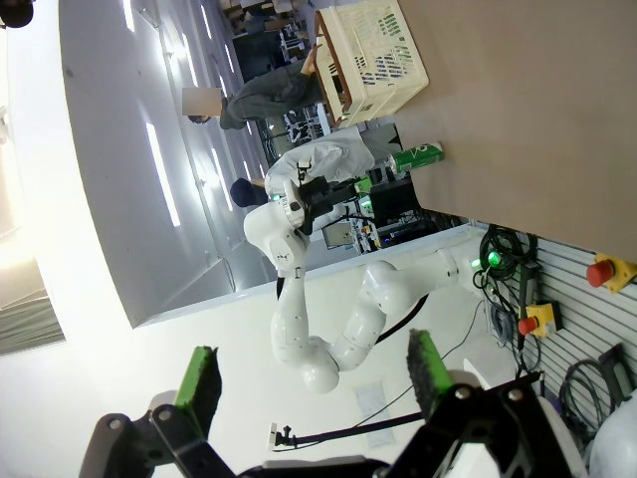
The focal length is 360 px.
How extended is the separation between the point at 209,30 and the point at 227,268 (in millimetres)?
4522

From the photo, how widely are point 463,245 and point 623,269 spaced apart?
2.022 ft

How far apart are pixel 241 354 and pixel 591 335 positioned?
1.855 m

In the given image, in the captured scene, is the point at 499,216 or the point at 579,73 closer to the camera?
the point at 579,73

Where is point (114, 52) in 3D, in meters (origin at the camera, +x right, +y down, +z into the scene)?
(-1.932, -1.839, 2.651)

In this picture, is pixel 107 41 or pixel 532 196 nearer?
pixel 532 196

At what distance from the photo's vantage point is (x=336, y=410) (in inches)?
79.92

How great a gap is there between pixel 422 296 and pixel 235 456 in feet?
5.950

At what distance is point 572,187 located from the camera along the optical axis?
0.407 m

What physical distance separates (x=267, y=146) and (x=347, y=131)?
177.86 inches

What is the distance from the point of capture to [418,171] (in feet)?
3.562

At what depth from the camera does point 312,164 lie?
1.981 m

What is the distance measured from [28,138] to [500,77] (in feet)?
9.139

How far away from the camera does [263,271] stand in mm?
6036

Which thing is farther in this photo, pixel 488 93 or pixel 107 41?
pixel 107 41

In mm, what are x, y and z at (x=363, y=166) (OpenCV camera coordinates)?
(272, -483, 2125)

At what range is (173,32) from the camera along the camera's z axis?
4135mm

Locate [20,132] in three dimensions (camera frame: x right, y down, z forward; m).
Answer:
(-2.149, -0.817, 1.835)

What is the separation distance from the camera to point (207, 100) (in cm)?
219.3

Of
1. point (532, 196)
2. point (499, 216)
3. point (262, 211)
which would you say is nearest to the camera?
point (532, 196)

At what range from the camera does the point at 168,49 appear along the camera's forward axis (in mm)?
4005

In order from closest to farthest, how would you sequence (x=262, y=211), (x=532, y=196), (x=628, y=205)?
1. (x=628, y=205)
2. (x=532, y=196)
3. (x=262, y=211)

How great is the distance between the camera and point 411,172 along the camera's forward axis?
1.170m
